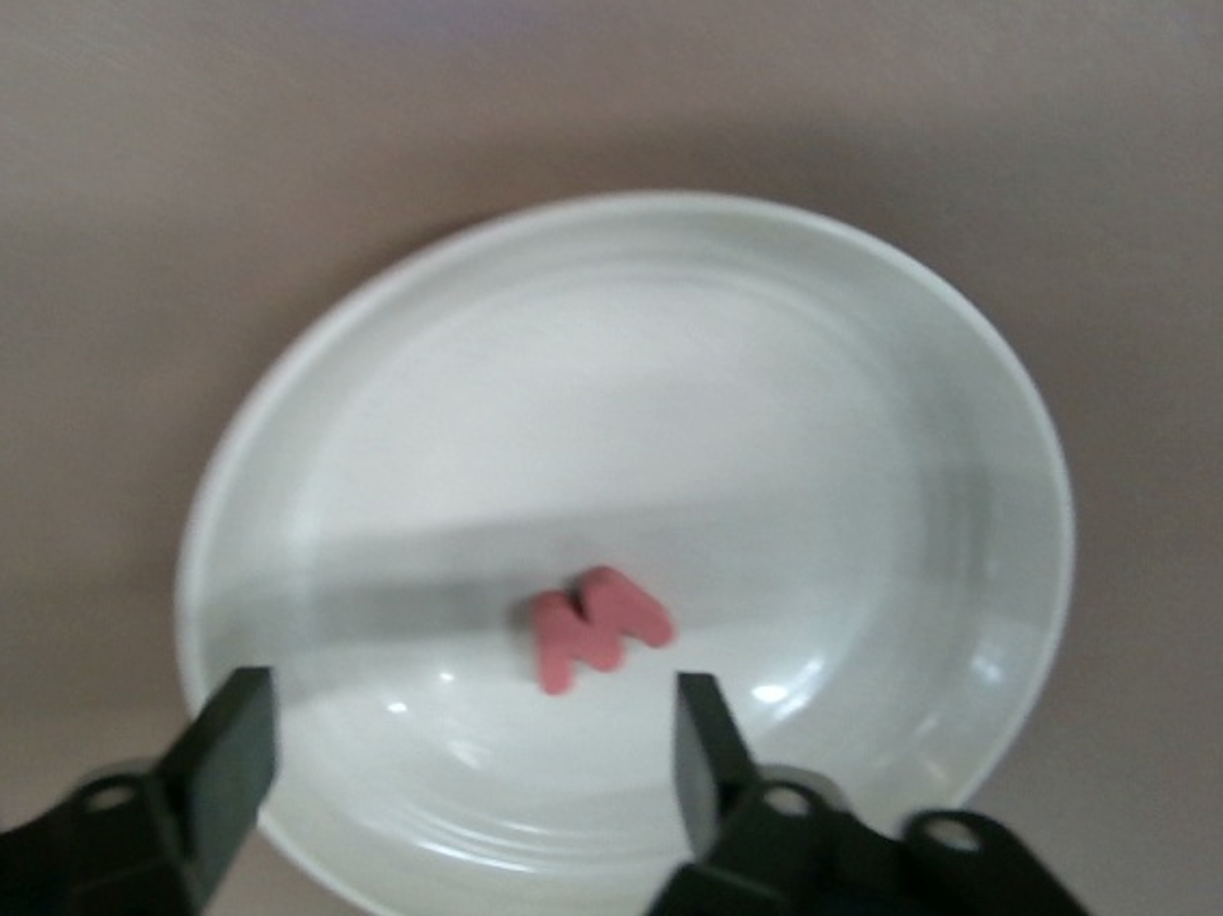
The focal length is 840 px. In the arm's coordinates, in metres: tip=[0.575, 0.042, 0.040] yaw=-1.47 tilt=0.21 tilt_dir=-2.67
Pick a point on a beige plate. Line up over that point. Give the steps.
Beige plate: at (379, 343)
Where the gripper would land: (475, 596)
Gap right in the image ≈ -0.017 m
Gap up in the image ≈ 0.066 m
Image right, in the arm's axes = (cos(yaw), sin(yaw)) = (cos(-1.47), sin(-1.47)) = (0.101, -0.995)
Image up, in the arm's axes = (-sin(yaw), cos(yaw)) = (0.995, 0.101)
Move = gap right × image right + gap up × image up = -0.017 × (0.101, -0.995) + 0.066 × (0.995, 0.101) = (0.064, 0.024) m
New position = tip + move = (0.575, 0.042) + (0.064, 0.024) = (0.639, 0.066) m
Distance to move = √(0.064² + 0.024²) = 0.068 m
Already lined up (within 0.02 m)? 0.068 ≥ 0.02, so no
